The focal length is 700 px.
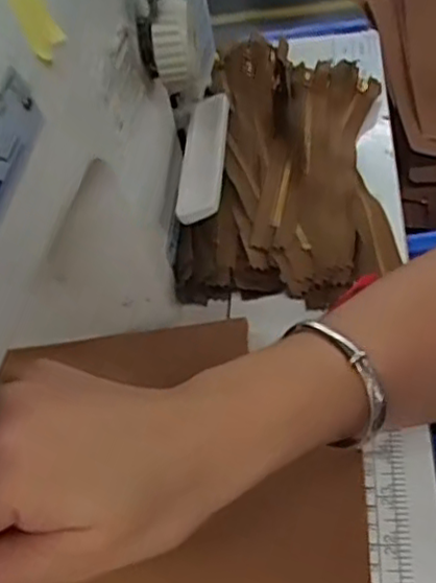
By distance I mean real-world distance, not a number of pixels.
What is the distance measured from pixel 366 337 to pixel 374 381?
44 millimetres

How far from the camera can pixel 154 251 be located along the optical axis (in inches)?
15.41

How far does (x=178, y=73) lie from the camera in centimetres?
37.6

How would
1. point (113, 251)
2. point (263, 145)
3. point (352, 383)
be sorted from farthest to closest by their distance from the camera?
point (263, 145), point (113, 251), point (352, 383)

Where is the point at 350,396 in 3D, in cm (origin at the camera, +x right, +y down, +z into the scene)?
(5.4, 4.2, 27.7)

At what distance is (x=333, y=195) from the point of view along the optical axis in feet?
1.496

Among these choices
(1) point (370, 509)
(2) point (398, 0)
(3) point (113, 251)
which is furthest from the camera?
(2) point (398, 0)

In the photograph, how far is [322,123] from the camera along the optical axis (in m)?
0.499

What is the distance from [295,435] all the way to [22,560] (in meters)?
0.109

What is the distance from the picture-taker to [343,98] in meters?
0.519

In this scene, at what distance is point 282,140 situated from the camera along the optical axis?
1.613 feet

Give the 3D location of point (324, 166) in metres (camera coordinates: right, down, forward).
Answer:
(0.071, -0.081, 0.474)

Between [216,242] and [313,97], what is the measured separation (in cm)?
14.9

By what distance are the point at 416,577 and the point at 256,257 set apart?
0.210 metres

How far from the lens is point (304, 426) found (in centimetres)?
26.8

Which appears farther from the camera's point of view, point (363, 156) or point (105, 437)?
point (363, 156)

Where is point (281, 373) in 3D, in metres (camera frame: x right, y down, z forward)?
(0.025, 0.033, 0.279)

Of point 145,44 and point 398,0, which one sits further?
point 398,0

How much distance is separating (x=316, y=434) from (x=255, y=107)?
29.2 cm

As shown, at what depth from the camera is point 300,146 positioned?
0.487m

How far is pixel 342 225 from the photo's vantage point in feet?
1.440

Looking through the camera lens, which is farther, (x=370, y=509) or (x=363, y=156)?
(x=363, y=156)
